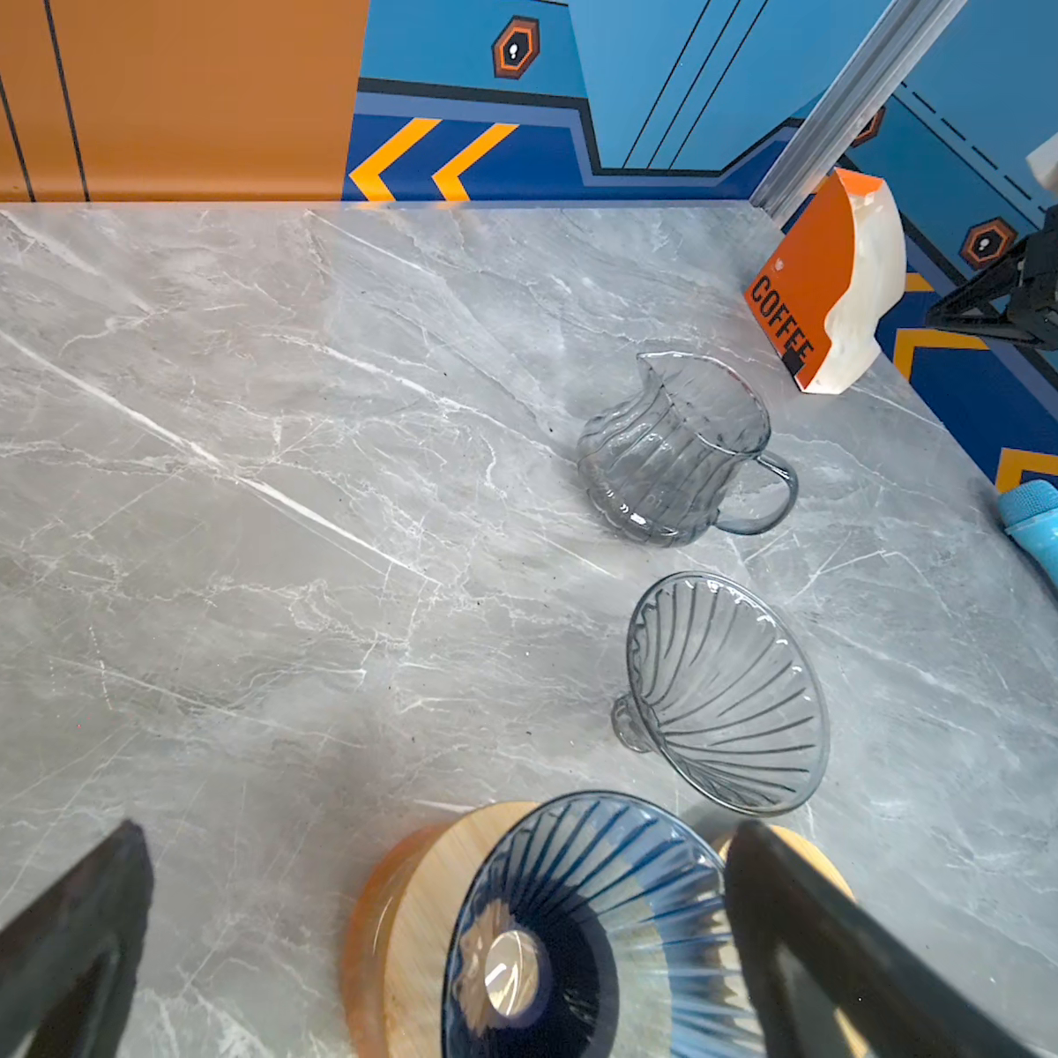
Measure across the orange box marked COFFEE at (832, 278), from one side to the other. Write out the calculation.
Physical size ≈ 11.1 cm
Edges: (781, 243), (885, 314)
Size in pixels = √((885 − 781)² + (314 − 243)²) = 126 px
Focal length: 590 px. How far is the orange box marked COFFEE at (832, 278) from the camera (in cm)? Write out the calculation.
Distance = focal length × physical size / size in pixels = 590 × 11.1 / 126 = 52.0 cm
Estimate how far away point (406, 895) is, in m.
0.19
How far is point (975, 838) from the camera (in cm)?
39.0
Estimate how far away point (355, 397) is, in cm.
41.1
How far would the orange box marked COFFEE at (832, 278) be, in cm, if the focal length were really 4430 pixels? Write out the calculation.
Distance = focal length × physical size / size in pixels = 4430 × 11.1 / 126 = 390.3 cm
